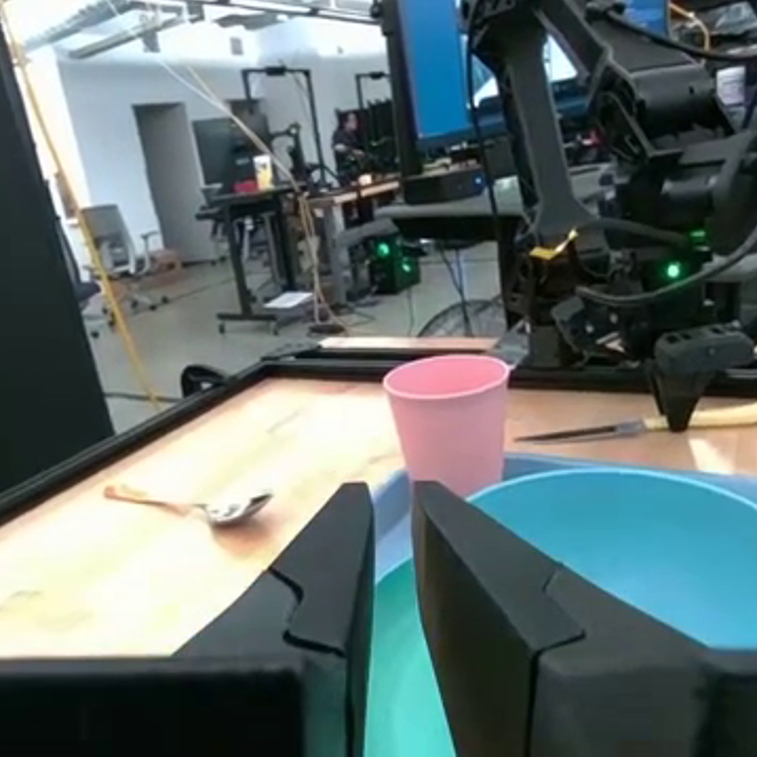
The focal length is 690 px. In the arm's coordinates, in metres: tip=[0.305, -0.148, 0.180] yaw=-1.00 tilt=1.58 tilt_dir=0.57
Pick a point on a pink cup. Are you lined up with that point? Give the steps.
Pink cup: at (467, 426)
Spot straight below the gripper: below the image
Offset right in the image ≈ 0.069 m
Offset up in the image ≈ 0.303 m
Image right, in the arm's axes = (cos(yaw), sin(yaw)) = (cos(-1.00), sin(-1.00)) = (0.540, -0.841)
Image up, in the arm's axes = (-sin(yaw), cos(yaw)) = (0.841, 0.540)
Move = offset right · image right + offset up · image up = 0.069 · (0.540, -0.841) + 0.303 · (0.841, 0.540) = (0.292, 0.106) m
New position = tip + move = (0.305, -0.148) + (0.292, 0.106) = (0.597, -0.042) m
Length of the move = √(0.292² + 0.106²) = 0.311 m
Lined up (within 0.02 m)? 0.311 ≥ 0.02, so no
